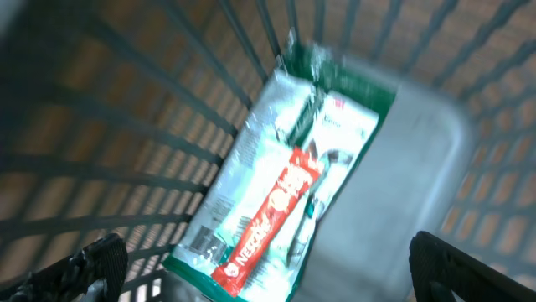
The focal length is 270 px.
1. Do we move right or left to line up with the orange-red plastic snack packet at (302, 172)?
Right
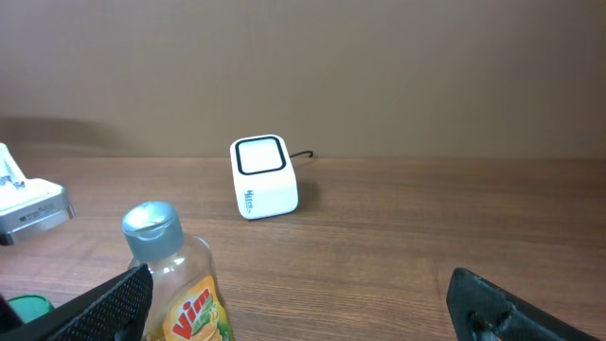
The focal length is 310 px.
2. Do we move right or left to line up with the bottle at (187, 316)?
Left
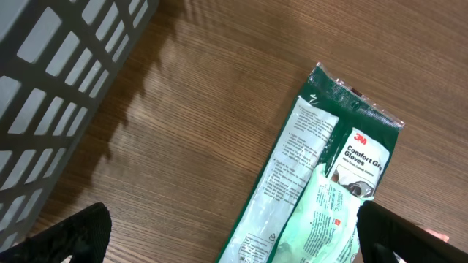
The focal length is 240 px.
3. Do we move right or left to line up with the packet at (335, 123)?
Right
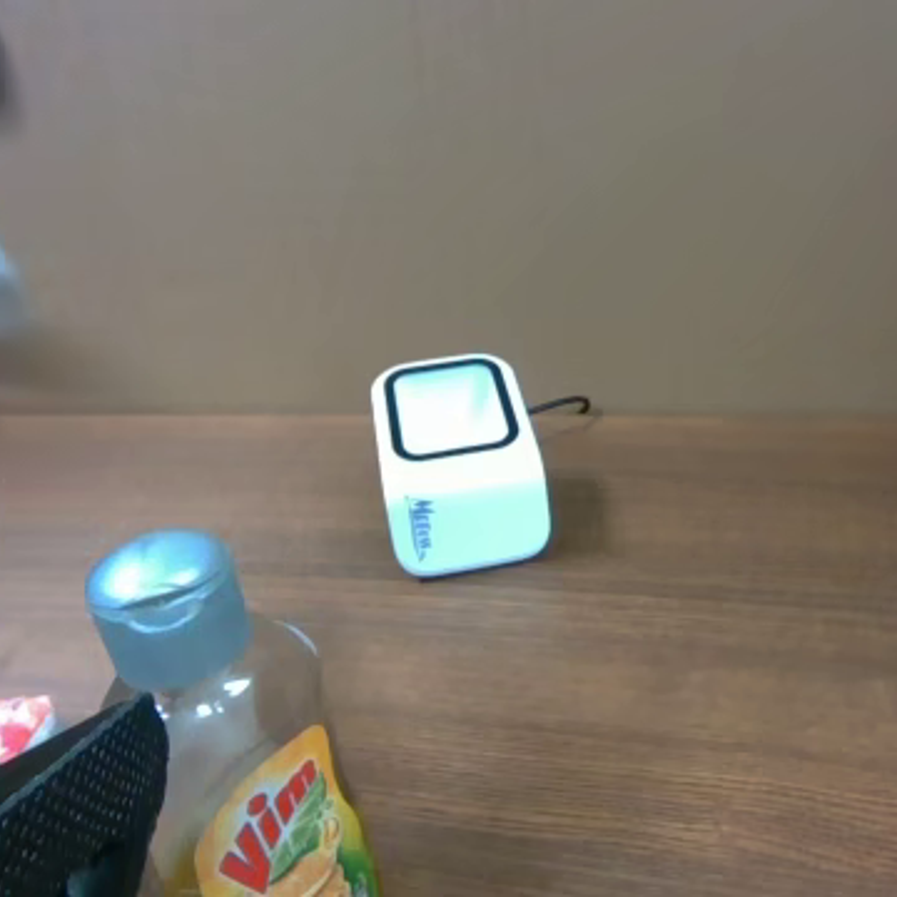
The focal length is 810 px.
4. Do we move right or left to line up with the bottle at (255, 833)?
Left
